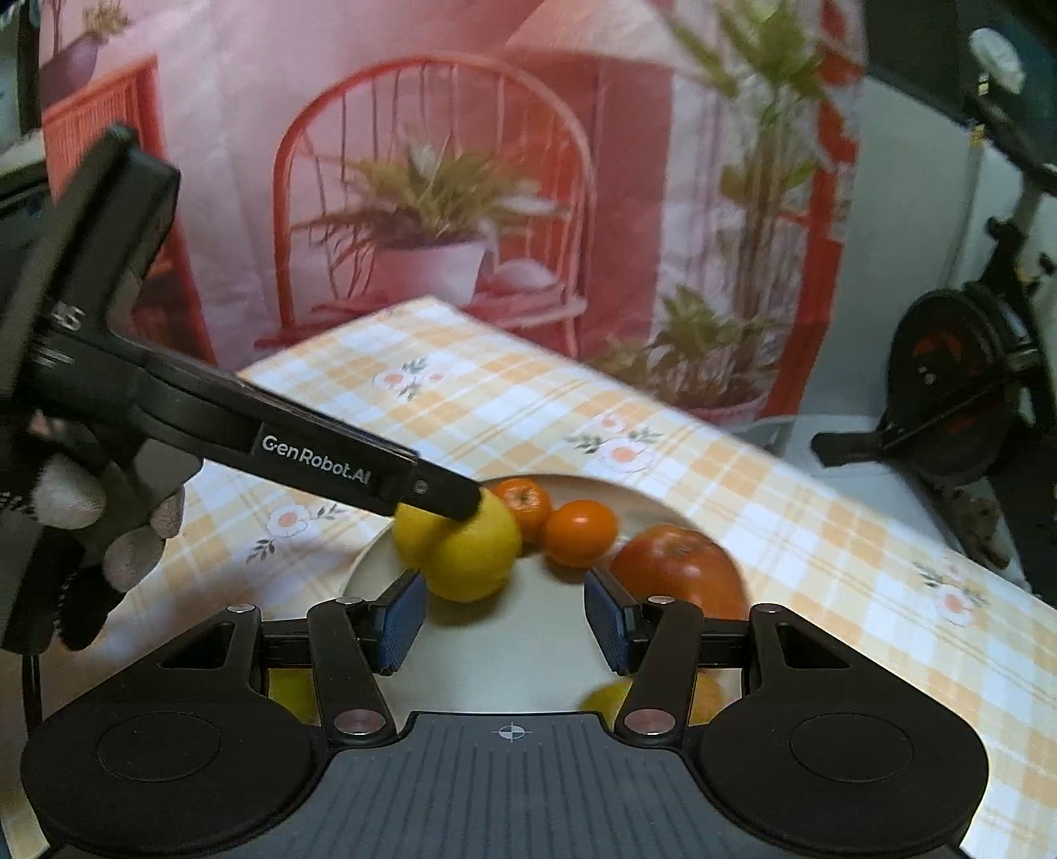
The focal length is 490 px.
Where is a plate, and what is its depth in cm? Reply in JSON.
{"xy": [529, 655], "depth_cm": 21.8}
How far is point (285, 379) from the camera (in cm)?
43.4
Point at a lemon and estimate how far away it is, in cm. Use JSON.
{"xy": [473, 549], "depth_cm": 21.5}
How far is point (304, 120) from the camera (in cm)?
43.9
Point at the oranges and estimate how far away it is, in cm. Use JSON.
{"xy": [579, 532], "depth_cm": 24.0}
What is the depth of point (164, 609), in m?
0.23
